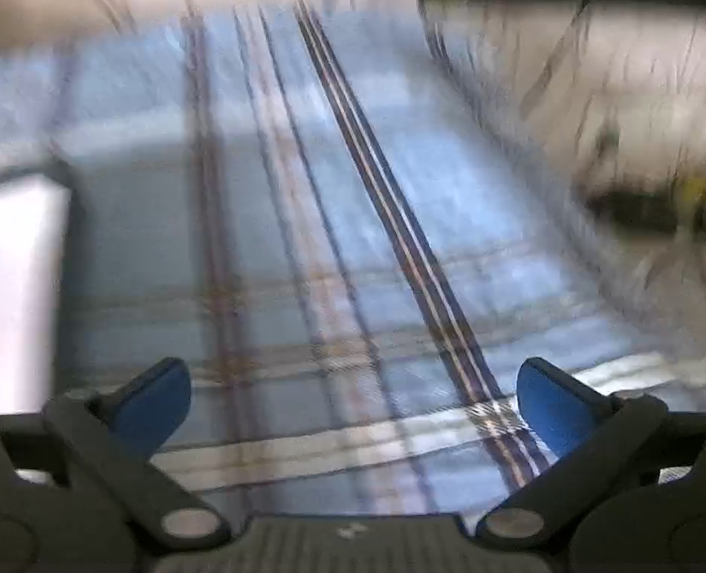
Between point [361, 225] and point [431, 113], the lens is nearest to point [361, 225].
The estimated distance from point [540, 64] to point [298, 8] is 375 mm.
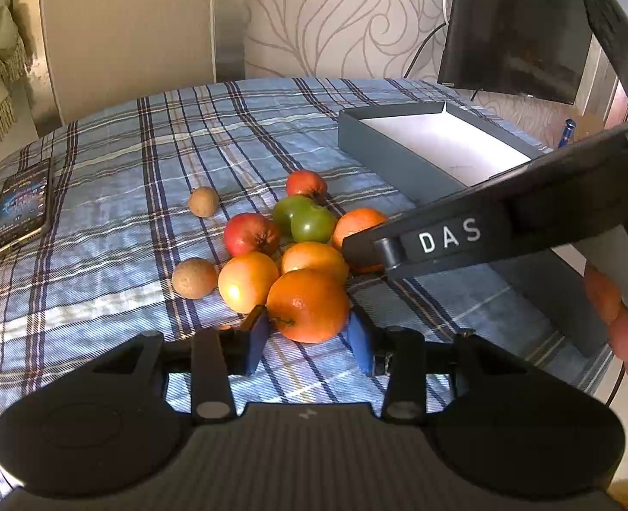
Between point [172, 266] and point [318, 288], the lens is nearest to point [318, 288].
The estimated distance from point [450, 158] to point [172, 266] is 299 mm.
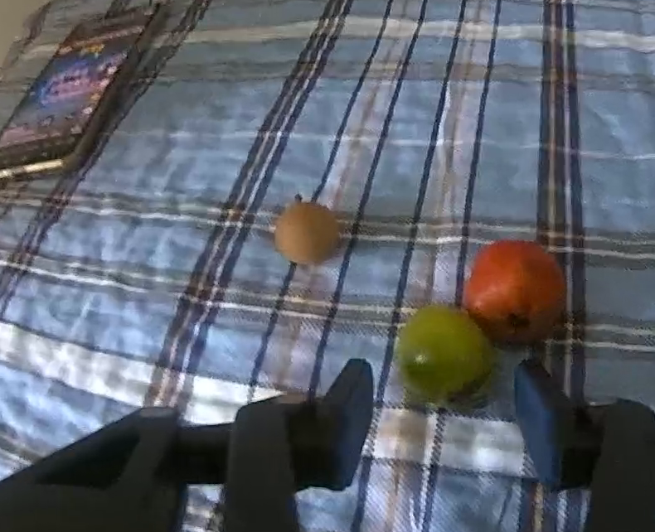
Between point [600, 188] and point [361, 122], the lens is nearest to point [600, 188].
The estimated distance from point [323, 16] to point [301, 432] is 304 mm.
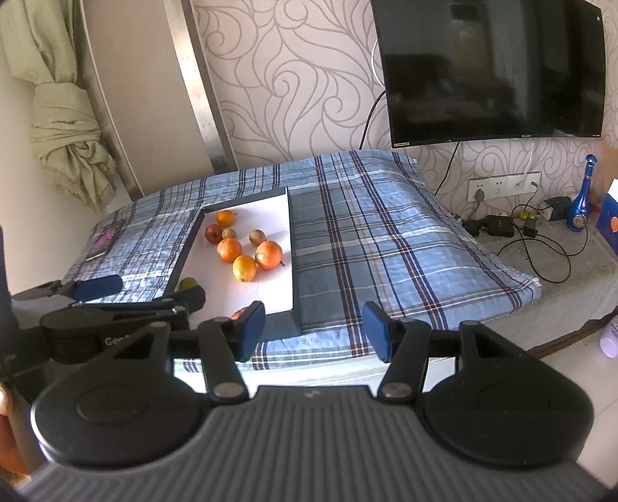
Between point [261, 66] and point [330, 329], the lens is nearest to point [330, 329].
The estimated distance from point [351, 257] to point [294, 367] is 170 mm.
